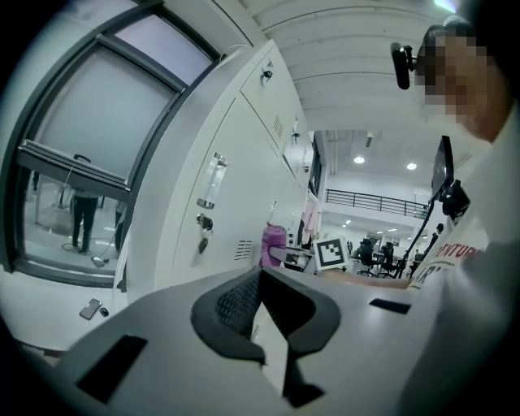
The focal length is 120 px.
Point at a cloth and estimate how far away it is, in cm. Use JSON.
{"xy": [275, 234], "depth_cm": 30.4}
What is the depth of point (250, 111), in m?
0.278
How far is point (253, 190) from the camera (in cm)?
35.3
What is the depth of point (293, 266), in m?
0.285
